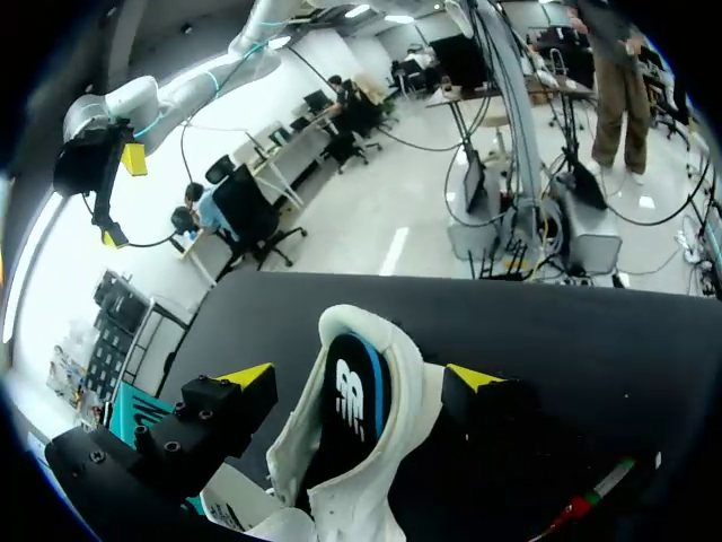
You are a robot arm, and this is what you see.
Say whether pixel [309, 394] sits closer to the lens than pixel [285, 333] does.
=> Yes.
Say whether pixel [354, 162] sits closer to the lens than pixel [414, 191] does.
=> No.
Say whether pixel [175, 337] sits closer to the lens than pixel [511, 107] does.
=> No.
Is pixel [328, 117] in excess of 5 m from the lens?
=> No.
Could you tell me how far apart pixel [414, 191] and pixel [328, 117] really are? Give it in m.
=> Approximately 2.31 m.
